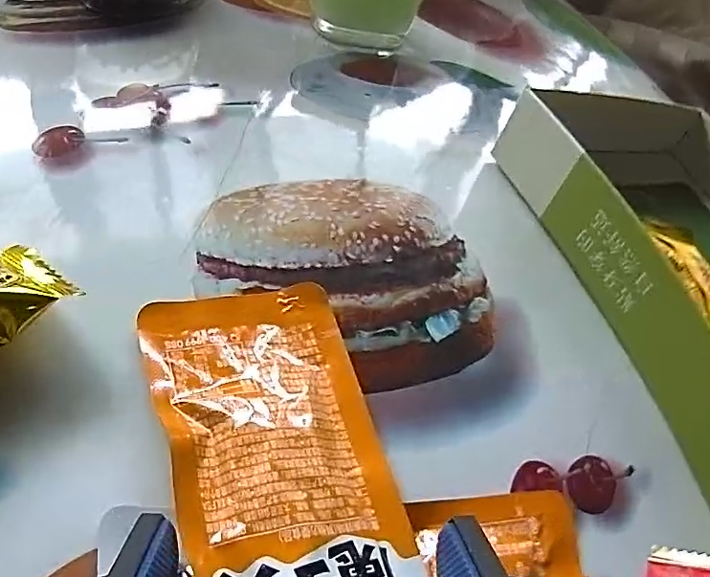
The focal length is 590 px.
- Tell me if the spot at (242, 278) is farther away than the spot at (656, 37). Yes or no?
- no
- Give an estimate of the distance between the spot at (656, 37) and the spot at (625, 491). (in inches) No need to be exact.
- Estimated: 24 in.
- Give me the range from the camera to the spot at (625, 491). (in inches) No need to be exact.
- The depth is 6 in.
- What is the distance between the spot at (127, 199) and the spot at (409, 189), measured point to point? (in inches) No need to be exact.
- Roughly 4 in.
- How far from the camera would you say the spot at (228, 285) is? (in inches) No need to be exact.
- 7 in or so.
- For this image, determine the depth of the spot at (409, 189). (in inches) No need to be exact.
- Around 8 in.
- What distance is the spot at (464, 73) from the camera at? (in inches) No need to be exact.
- It's roughly 11 in from the lens.
- Is the separation between the spot at (127, 199) and the camera under 5.5 in? Yes or no?
- no
